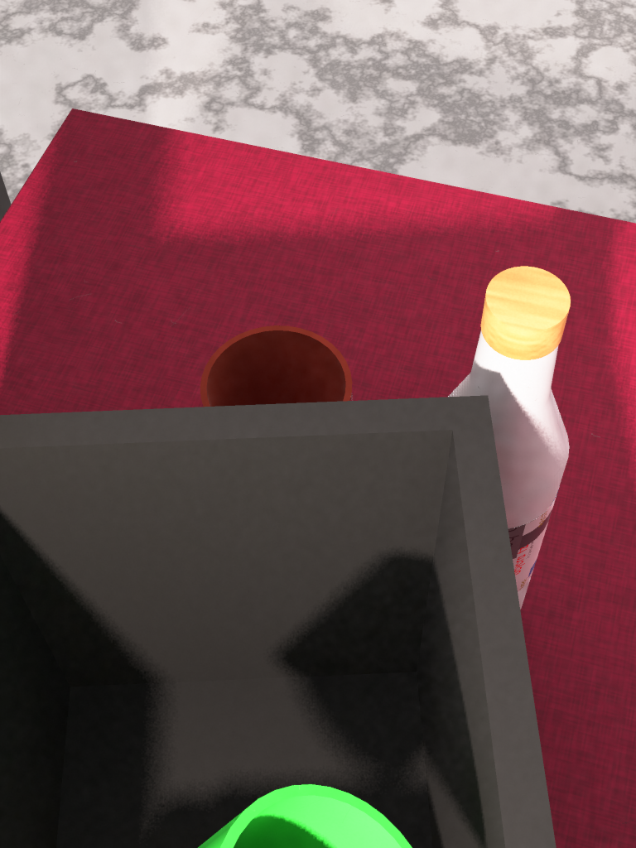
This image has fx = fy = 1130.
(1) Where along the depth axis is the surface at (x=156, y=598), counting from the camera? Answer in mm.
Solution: About 485 mm.
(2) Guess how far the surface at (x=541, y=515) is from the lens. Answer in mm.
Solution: About 487 mm.
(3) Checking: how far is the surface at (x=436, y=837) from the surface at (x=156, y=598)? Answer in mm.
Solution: About 163 mm.
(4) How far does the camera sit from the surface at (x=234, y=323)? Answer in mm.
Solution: About 697 mm.
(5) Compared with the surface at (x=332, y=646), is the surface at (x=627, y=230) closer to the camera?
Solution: Nope.
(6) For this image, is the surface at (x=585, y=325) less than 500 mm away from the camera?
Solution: Nope.
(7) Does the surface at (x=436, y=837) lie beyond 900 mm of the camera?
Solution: Nope.
